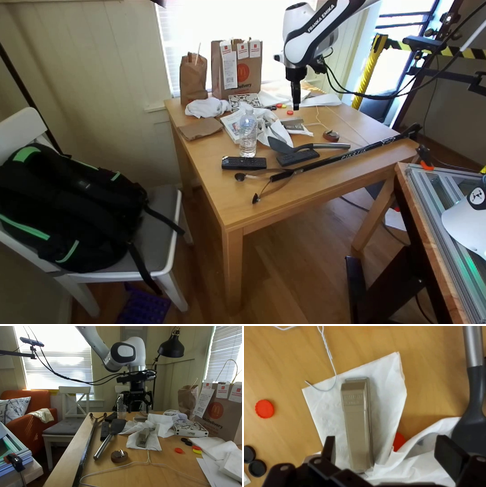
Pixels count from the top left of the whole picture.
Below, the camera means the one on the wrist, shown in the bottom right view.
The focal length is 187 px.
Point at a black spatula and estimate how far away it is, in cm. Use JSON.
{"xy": [477, 428], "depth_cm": 27.1}
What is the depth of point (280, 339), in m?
0.299
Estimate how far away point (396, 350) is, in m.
0.279
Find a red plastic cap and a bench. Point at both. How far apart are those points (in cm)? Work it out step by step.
Red plastic cap: pixel (264, 409), depth ≈ 31.9 cm
Bench: pixel (283, 364), depth ≈ 30.6 cm
Offset across the image ≈ 8.1 cm
Depth offset = 31.9 − 30.6 = 1.3 cm
Straight-line distance = √(offset across the image² + depth offset²) = √(8.1² + 1.3²) = 8.2 cm
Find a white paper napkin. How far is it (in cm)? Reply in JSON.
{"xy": [387, 399], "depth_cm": 27.5}
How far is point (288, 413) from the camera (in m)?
0.319
